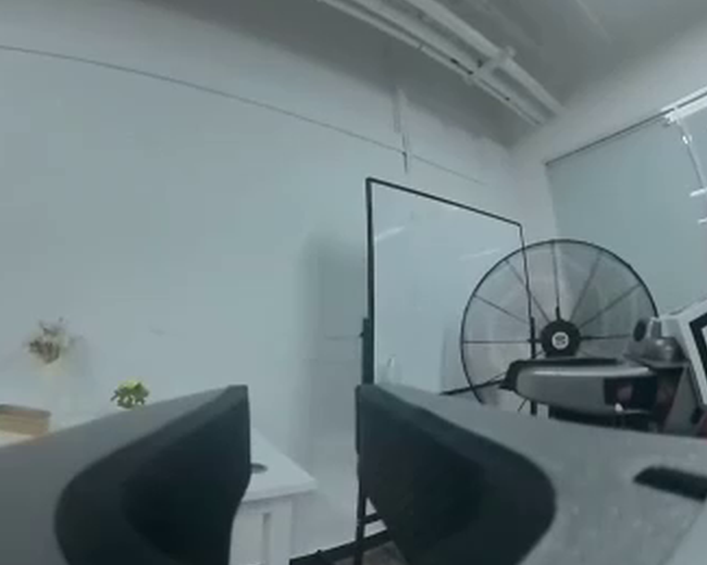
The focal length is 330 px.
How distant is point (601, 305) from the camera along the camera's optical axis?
1250 mm

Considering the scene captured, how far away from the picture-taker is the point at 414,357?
139.6 centimetres

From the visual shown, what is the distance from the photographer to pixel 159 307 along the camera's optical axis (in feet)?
3.634

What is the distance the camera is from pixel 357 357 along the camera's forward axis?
1.615 m

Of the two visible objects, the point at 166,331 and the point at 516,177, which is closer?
the point at 166,331

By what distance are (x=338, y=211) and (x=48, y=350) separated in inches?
54.45

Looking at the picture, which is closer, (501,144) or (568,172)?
(568,172)

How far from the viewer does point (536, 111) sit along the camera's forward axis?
2.593 meters

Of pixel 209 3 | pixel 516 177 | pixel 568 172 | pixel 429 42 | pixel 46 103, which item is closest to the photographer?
pixel 46 103

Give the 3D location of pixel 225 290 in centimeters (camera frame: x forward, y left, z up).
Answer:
(127.0, 51.7, -4.0)

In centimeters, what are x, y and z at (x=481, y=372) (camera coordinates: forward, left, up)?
(139.7, -55.1, -39.3)

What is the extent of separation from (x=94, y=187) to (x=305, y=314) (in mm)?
1037

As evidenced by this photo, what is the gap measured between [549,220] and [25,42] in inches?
148.85

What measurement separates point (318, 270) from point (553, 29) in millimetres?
3342

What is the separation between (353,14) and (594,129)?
7.553 ft

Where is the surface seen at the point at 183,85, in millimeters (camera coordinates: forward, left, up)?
(1238, 788, 922)

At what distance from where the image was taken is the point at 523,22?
2406mm

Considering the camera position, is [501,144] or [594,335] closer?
[594,335]

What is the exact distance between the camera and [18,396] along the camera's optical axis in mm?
764

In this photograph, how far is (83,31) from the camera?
94.1 centimetres

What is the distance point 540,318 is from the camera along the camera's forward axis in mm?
1382

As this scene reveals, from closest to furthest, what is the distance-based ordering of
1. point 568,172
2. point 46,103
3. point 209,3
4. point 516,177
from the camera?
point 46,103, point 209,3, point 568,172, point 516,177

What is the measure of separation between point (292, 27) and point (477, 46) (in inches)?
49.12
